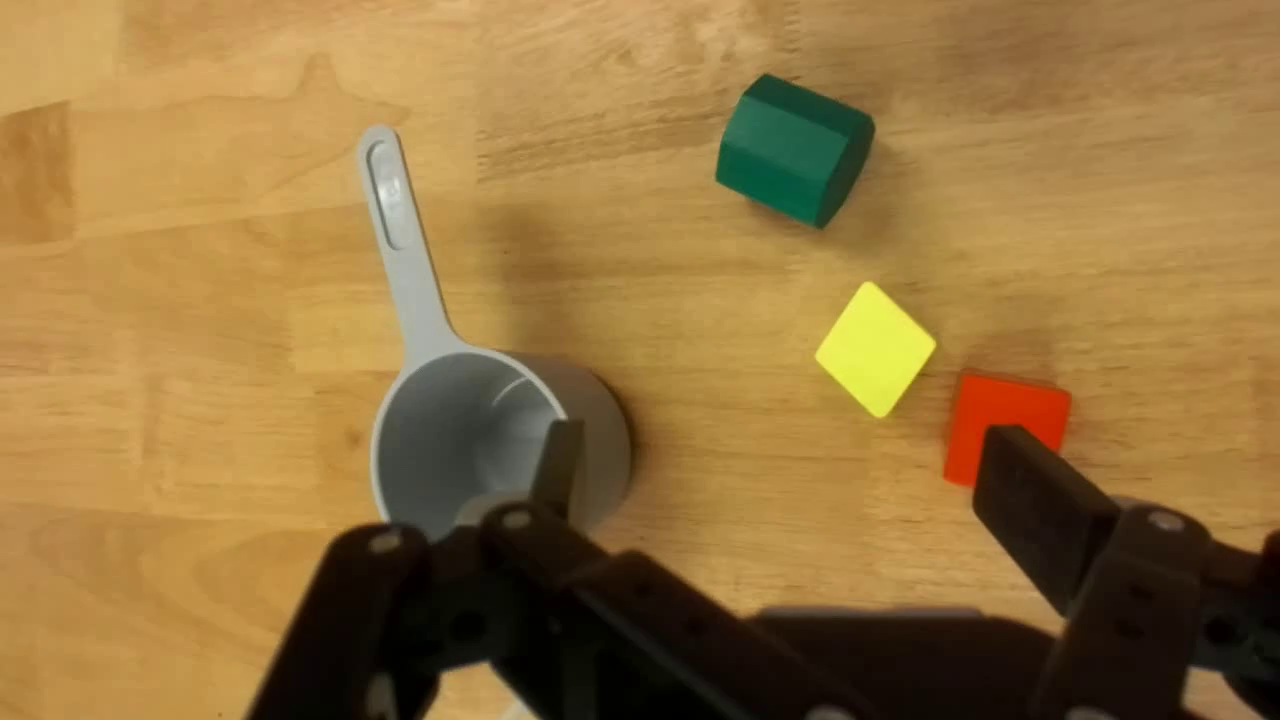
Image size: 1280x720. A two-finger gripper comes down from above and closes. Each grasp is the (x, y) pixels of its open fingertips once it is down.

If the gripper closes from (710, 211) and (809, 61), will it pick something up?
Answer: Yes

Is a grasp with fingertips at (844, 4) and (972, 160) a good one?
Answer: No

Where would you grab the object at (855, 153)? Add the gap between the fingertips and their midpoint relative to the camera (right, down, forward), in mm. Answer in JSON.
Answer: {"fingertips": [[733, 250], [866, 63]], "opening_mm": 73, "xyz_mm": [52, -69, 249]}

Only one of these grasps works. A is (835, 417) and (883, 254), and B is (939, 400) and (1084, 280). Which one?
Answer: A

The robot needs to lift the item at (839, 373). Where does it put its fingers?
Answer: [[825, 417], [945, 276]]

